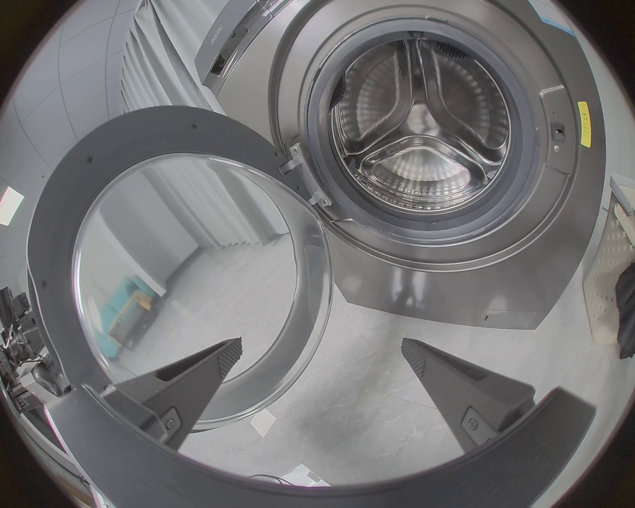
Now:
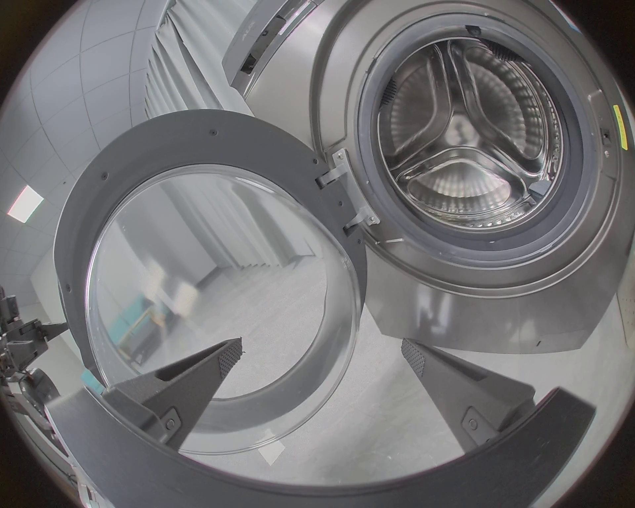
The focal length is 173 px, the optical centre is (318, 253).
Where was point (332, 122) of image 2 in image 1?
[288, 119]
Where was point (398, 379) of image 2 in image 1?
[360, 341]
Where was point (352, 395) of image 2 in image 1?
[322, 356]
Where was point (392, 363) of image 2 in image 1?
[356, 328]
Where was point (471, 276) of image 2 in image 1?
[409, 252]
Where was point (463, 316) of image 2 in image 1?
[412, 287]
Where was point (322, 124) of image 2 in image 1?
[282, 120]
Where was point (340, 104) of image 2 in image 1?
[296, 103]
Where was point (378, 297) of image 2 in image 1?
[340, 269]
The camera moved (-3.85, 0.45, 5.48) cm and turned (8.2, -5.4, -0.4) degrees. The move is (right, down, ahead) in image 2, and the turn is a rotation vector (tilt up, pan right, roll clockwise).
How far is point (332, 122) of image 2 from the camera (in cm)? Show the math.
Same point in image 1: (288, 119)
Lens distortion: too large to triangulate
Estimated depth ≈ 20.3 cm
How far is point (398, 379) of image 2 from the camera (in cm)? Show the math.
Same point in image 1: (360, 341)
Lens distortion: too large to triangulate
Estimated depth ≈ 37.3 cm
